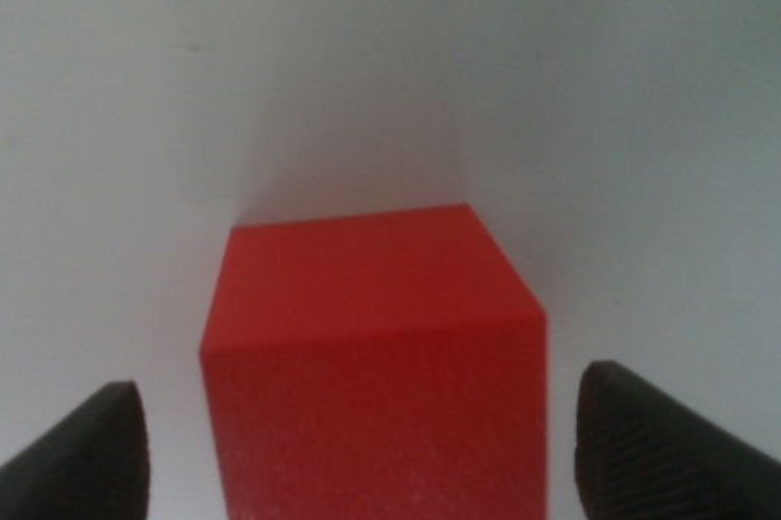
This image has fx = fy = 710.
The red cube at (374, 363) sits 2.3 centimeters from the gripper's fingertips.
